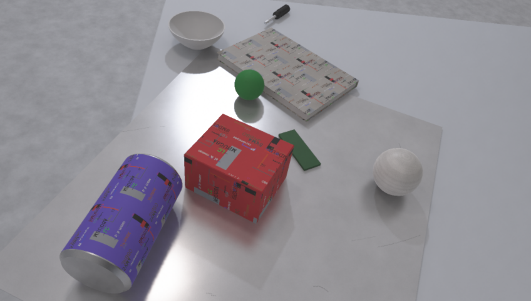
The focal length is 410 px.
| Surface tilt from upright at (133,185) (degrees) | 86 |
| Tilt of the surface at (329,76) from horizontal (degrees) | 0 |
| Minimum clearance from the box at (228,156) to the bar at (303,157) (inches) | 1 |
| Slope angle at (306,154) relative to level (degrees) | 0 |
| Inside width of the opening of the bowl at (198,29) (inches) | 3 |
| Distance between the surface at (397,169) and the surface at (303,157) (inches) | 5 |
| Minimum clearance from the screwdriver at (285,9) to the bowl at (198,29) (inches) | 4 |
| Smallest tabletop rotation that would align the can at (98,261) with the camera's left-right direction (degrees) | 75 |
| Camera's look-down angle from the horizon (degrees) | 46 |
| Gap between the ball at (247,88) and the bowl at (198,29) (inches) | 3 |
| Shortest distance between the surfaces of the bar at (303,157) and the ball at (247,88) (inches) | 3 |
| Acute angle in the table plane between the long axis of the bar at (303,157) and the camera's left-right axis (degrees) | 62 |
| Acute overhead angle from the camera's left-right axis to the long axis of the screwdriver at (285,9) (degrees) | 57 |
